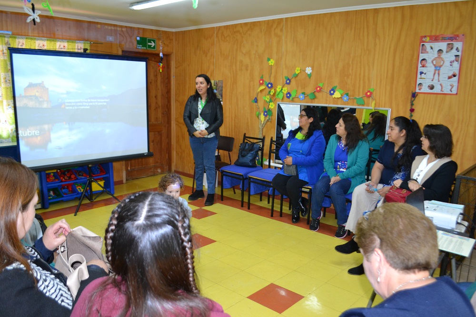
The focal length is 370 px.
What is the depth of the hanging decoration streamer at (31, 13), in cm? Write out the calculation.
Edges: (34, 3), (34, 25)
Physical size ≈ 21.9 cm
Apparent size = 25 − 3 = 22 px
Depth = focal length × physical size ÷ apparent size = 370 × 21.9 ÷ 22 = 368.3 cm
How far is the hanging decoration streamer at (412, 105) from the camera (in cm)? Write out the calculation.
Edges: (415, 91), (409, 119)
Physical size ≈ 31.5 cm
Apparent size = √((415 − 409)² + (119 − 91)²) = 29 px
Depth = focal length × physical size ÷ apparent size = 370 × 31.5 ÷ 29 = 401.9 cm
